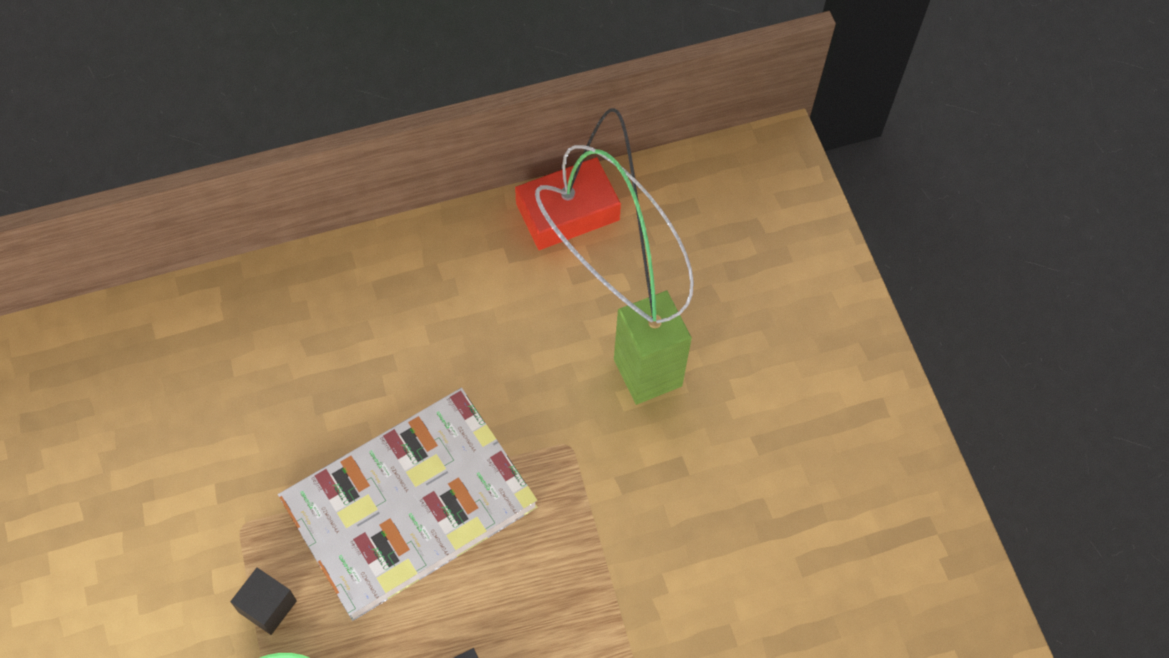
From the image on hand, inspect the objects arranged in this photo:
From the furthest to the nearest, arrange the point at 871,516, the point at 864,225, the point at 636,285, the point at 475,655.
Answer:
1. the point at 864,225
2. the point at 636,285
3. the point at 871,516
4. the point at 475,655

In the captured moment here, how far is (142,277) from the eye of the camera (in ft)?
5.85

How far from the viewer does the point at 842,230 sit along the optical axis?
72.19 inches

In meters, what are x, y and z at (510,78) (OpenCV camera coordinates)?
(-0.153, -0.518, 3.012)

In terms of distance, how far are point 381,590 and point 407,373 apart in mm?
274

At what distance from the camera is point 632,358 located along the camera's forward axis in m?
1.65

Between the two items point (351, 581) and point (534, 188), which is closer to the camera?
point (351, 581)

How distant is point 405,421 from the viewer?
168.3 cm

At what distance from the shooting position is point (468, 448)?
1670mm

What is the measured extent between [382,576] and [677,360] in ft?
1.34

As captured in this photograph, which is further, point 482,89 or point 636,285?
point 482,89

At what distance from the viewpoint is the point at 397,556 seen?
5.293 feet

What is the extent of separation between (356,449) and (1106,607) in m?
1.51

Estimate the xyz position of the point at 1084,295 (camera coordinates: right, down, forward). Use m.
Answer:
(0.968, -0.065, 2.814)

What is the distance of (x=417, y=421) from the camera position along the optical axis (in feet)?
5.52

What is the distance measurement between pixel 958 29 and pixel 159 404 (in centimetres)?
202.2

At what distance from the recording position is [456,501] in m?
1.64
